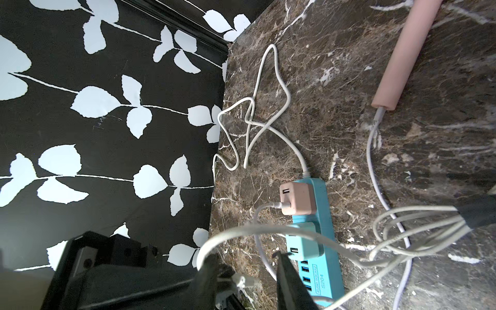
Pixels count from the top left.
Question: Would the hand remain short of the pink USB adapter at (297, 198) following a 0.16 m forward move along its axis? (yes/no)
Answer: no

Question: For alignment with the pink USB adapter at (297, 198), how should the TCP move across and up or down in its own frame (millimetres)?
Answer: right 67 mm and down 58 mm

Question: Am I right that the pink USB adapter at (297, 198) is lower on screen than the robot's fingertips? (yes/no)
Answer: no

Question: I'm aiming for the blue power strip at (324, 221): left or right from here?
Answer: right

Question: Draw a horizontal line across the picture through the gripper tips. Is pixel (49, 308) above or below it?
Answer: below

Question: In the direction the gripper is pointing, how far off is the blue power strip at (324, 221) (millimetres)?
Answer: 124 mm

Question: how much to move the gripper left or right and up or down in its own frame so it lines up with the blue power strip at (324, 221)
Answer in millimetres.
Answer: right 112 mm and down 98 mm

